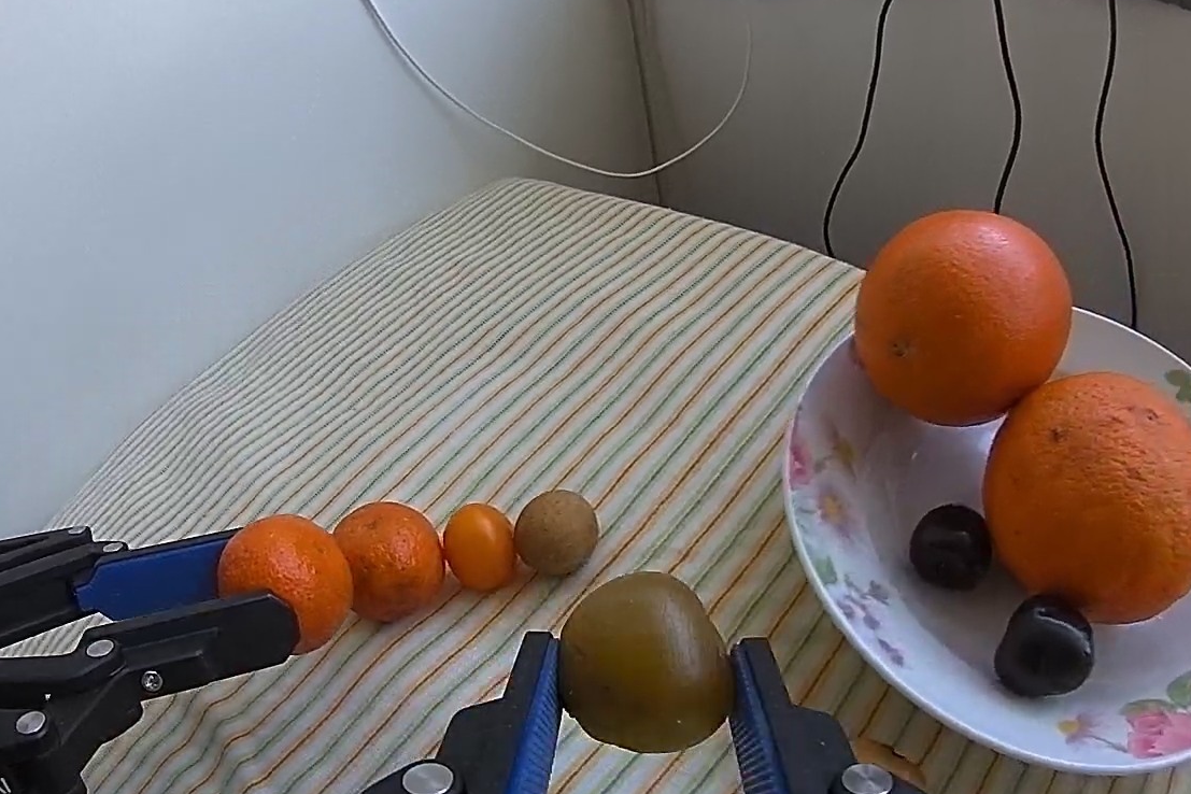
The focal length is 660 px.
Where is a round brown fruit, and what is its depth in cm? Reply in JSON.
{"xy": [556, 532], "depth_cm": 19.3}
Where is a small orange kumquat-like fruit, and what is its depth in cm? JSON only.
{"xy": [479, 546], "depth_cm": 19.7}
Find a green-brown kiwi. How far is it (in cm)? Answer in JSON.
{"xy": [648, 661], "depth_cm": 10.7}
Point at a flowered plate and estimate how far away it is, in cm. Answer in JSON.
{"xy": [1162, 723], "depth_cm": 11.7}
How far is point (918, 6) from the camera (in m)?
0.286
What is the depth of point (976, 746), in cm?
15.0
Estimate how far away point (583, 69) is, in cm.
43.8
